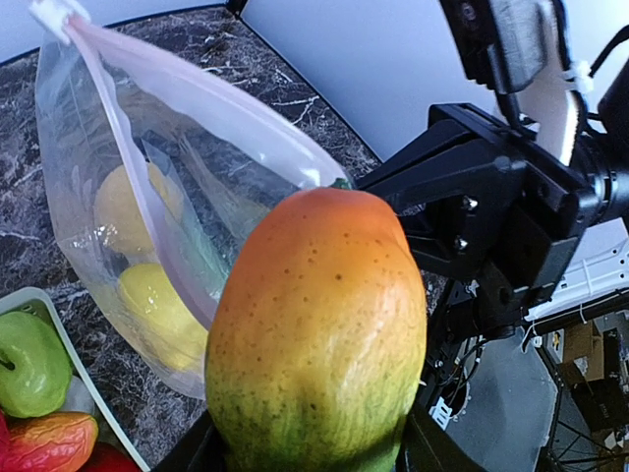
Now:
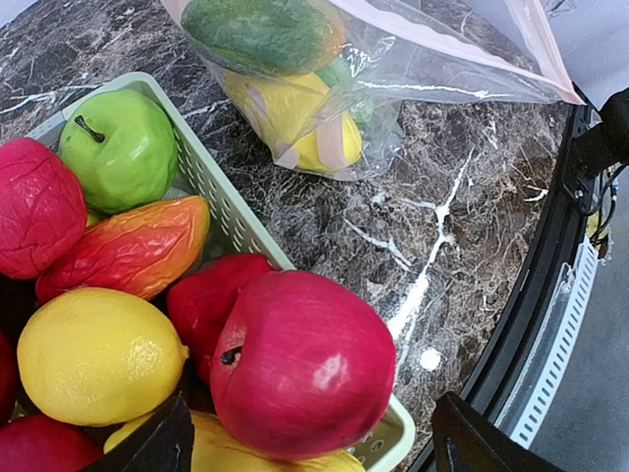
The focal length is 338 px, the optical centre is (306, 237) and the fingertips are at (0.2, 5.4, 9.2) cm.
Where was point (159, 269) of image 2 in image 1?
[64, 469]
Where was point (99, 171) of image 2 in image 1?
[13, 399]
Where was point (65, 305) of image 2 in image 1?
out of view
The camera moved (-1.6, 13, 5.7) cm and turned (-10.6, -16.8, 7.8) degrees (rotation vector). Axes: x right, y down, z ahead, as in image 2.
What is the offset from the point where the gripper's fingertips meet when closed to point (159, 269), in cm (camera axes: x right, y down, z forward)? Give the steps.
In image 1: (64, 469)
Lens distortion: too large to triangulate
Depth: about 16.7 cm
Right of the camera: about -7.8 cm
Down from the camera: about 1.7 cm
From the fingertips = (right, down, depth) - fingertips = (-7.8, 1.7, 16.7) - (0.2, 5.4, 9.2) = (-8.0, -3.7, 7.5) cm
Between the fingers? no
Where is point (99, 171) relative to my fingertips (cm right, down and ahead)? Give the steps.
In image 1: (13, 399)
Lens distortion: too large to triangulate
Depth: about 15.4 cm
Right of the camera: about -11.0 cm
Down from the camera: about -3.5 cm
From the fingertips = (right, down, depth) - fingertips = (-11.0, -3.5, 15.4) - (0.2, 5.4, 9.2) = (-11.2, -8.9, 6.2) cm
Between the fingers? no
